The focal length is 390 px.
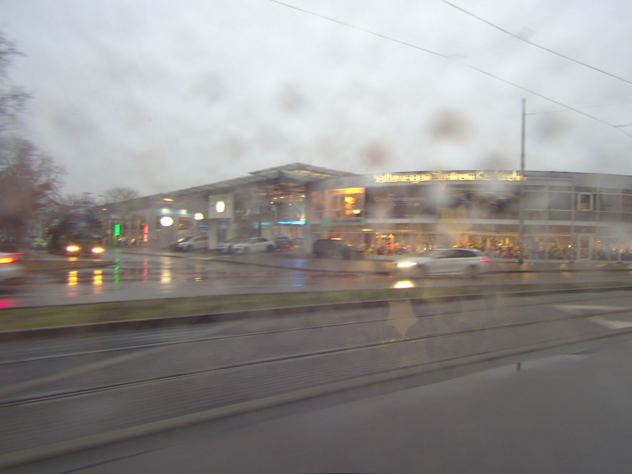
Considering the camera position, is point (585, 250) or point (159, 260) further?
point (159, 260)

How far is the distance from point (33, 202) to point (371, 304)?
21590mm

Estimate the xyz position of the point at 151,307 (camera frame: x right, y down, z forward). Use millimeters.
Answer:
(-2971, 1242, 7282)

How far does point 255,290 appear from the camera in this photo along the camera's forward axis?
973 centimetres

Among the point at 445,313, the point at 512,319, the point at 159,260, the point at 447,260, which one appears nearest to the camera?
the point at 512,319

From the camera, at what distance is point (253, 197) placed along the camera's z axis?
40.5 metres

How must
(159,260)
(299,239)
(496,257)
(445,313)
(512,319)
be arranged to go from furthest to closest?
1. (159,260)
2. (299,239)
3. (496,257)
4. (445,313)
5. (512,319)

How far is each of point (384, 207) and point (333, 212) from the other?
325 inches

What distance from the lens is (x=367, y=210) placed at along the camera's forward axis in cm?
3435

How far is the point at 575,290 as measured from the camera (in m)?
11.1

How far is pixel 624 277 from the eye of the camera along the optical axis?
14.5m

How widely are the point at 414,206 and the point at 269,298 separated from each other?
25923 mm

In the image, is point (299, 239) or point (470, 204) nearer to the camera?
point (470, 204)

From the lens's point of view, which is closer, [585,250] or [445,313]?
[445,313]

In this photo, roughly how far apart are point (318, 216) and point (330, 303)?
30.0 m

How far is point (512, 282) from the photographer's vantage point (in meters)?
12.5

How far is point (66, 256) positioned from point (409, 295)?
25.3m

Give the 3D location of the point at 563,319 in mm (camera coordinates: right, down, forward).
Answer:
(4612, 1483, 6965)

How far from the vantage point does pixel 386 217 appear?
33.3m

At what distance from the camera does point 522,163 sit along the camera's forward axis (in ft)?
96.8

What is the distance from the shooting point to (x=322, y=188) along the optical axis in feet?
130

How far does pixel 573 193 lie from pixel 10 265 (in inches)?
1562

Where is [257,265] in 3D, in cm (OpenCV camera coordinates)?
(-489, 234, 3344)
